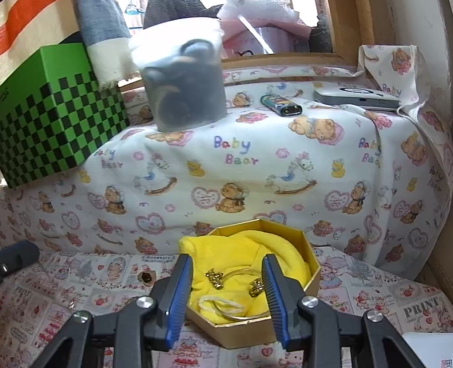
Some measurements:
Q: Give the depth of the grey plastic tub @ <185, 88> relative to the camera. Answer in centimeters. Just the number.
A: 18.6
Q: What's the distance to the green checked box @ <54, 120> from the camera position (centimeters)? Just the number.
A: 16.0
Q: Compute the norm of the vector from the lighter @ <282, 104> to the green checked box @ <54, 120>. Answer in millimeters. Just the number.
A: 220
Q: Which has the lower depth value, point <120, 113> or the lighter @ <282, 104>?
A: lighter @ <282, 104>
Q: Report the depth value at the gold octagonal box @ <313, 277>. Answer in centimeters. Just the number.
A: 14.6
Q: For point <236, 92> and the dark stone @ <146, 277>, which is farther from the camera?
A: point <236, 92>
